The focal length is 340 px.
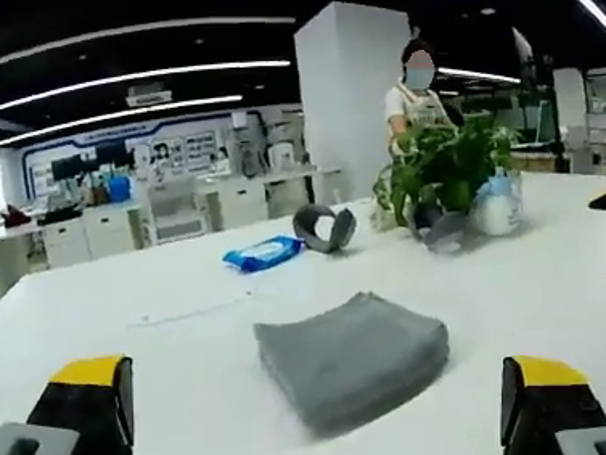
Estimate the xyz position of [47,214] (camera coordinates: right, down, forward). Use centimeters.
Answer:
(-218.1, -6.7, 229.3)

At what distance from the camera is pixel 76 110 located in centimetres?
511.2

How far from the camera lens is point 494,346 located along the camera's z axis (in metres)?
0.347

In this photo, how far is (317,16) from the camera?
11.168 feet

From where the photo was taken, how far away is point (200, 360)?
1.395 feet

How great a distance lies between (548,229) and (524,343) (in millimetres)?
501

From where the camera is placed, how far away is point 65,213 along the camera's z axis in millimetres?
2359

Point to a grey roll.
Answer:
[325, 225]

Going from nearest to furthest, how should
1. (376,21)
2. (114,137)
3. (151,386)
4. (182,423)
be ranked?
(182,423) < (151,386) < (376,21) < (114,137)

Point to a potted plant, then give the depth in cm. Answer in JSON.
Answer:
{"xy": [444, 166], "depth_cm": 72.7}

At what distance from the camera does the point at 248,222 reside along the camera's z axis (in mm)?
2918

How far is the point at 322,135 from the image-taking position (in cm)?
381.3

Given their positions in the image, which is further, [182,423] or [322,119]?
[322,119]

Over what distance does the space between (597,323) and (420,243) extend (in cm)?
48.0

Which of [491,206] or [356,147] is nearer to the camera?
[491,206]

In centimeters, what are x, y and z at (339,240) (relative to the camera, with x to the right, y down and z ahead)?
(8.4, 3.0, 77.9)

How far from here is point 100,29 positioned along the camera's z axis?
9.681 ft

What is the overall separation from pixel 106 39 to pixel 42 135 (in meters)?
3.545

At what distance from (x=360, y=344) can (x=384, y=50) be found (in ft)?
12.265
